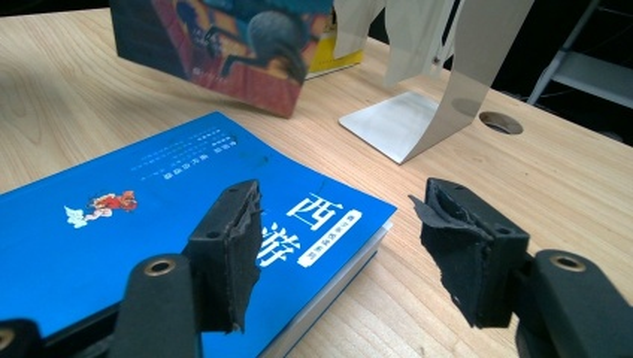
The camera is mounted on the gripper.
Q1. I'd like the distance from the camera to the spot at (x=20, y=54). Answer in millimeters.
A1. 359 millimeters

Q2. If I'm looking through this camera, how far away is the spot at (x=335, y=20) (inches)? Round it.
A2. 15 inches

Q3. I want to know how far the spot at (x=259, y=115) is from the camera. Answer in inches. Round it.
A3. 13 inches

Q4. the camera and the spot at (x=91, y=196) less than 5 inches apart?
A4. No

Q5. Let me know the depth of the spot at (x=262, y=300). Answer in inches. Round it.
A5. 5 inches

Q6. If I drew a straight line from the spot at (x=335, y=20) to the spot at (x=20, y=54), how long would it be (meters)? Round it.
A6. 0.35 meters

